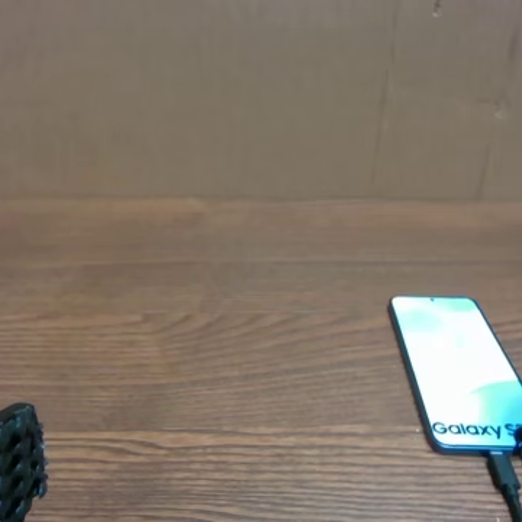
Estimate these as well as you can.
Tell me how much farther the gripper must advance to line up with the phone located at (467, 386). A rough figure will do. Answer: 0.18 meters.
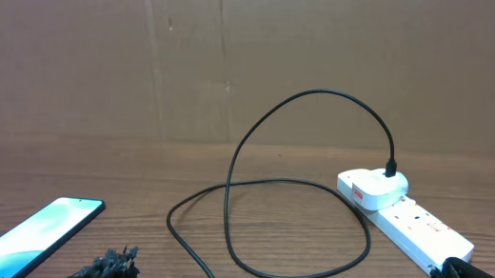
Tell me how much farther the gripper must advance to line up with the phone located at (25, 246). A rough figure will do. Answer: 0.20 meters.
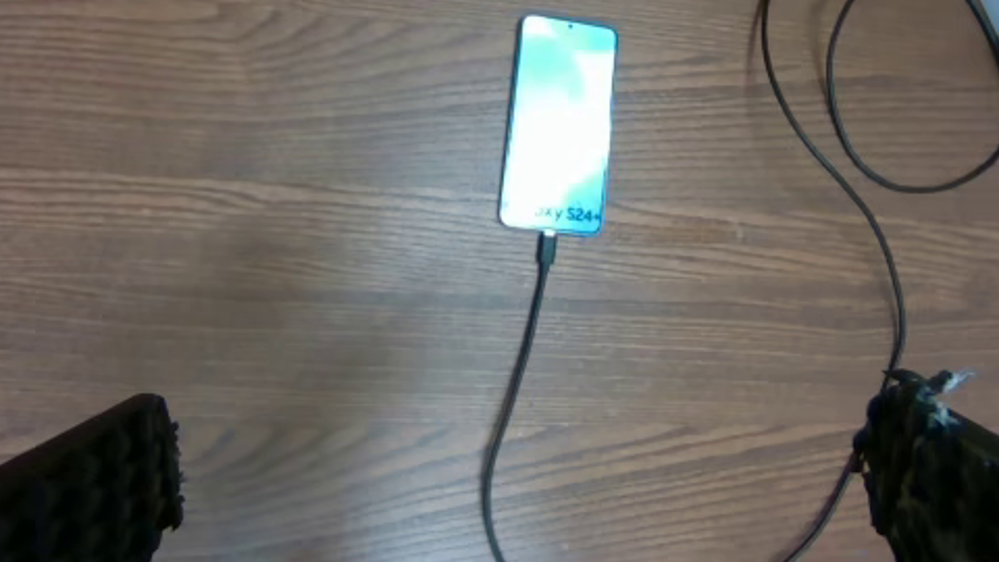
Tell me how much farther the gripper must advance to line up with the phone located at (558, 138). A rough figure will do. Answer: 0.39 meters.
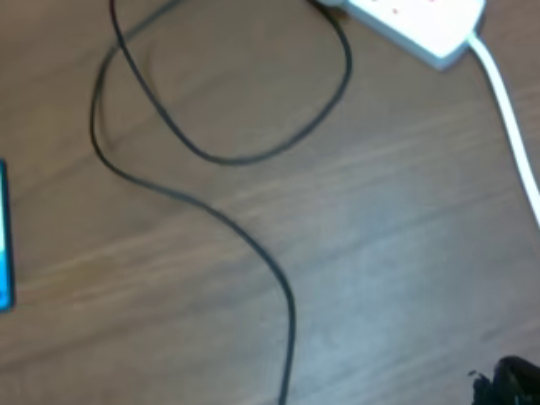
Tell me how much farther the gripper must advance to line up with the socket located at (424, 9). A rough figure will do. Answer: 0.39 meters.
